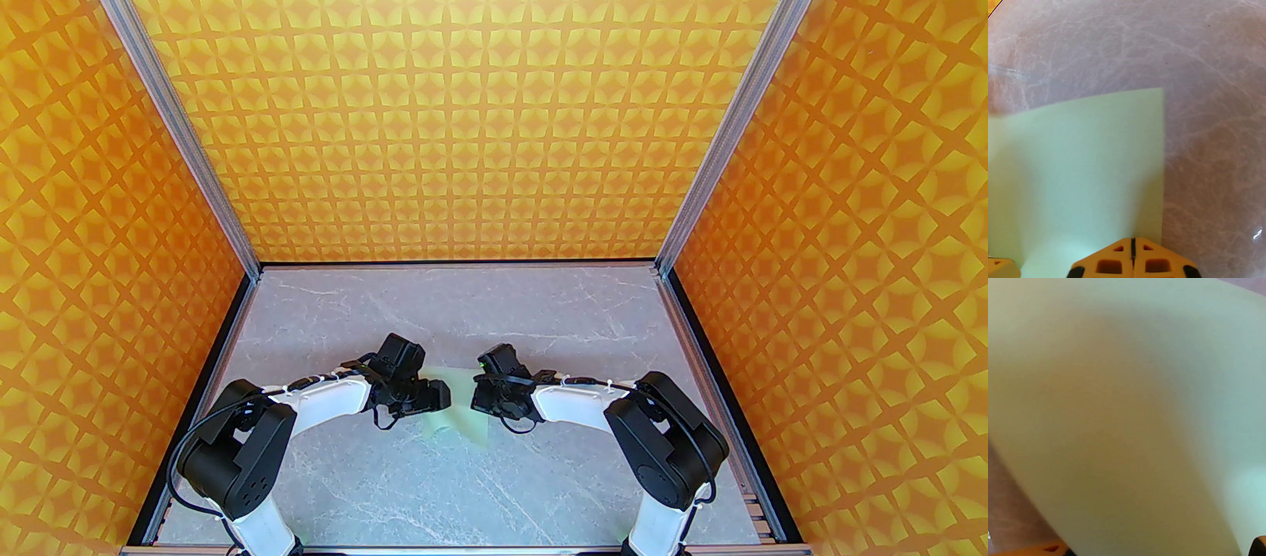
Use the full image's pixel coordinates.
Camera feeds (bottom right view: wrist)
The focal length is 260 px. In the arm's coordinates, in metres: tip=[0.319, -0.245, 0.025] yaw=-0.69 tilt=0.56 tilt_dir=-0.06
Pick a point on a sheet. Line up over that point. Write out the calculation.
Sheet: at (1130, 395)
Going straight down, the gripper lands at: (1132, 523)
Offset right in the picture ≈ 0.002 m
Offset up in the picture ≈ 0.052 m
Picture right, in the arm's axes = (cos(yaw), sin(yaw)) = (cos(-0.69), sin(-0.69)) = (0.771, -0.637)
Picture up, in the arm's axes = (-sin(yaw), cos(yaw)) = (0.637, 0.771)
Move = offset right × picture right + offset up × picture up = 0.002 × (0.771, -0.637) + 0.052 × (0.637, 0.771) = (0.035, 0.039) m
Goal = tip + move = (0.319, -0.245) + (0.035, 0.039) = (0.354, -0.206) m
Distance to move = √(0.035² + 0.039²) = 0.052 m
Lined up to begin with (within 0.02 m)? 0.052 ≥ 0.02, so no
